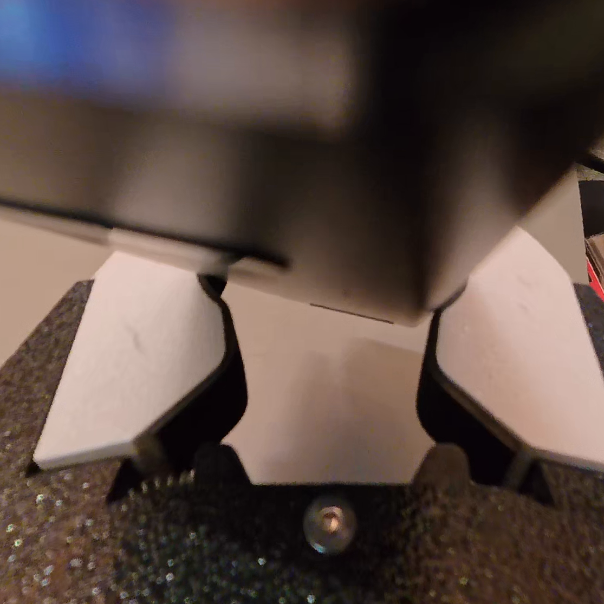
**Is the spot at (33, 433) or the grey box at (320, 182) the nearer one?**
grey box at (320, 182)

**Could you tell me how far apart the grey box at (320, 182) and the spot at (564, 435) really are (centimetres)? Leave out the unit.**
5.2

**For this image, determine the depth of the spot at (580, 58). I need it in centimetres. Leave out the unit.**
2.9

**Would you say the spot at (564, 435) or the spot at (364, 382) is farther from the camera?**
spot at (364, 382)

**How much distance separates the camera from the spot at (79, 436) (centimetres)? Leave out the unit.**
6.9

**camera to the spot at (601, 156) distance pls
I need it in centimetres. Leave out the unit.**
148.6

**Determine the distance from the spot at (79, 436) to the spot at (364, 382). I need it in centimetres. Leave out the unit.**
16.3

